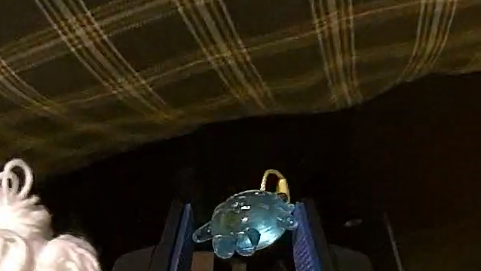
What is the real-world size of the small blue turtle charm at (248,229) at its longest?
It's about 2.5 cm long.

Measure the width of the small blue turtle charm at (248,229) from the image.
The small blue turtle charm at (248,229): about 1.7 cm.

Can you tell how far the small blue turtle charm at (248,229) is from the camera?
11.8 cm or so.

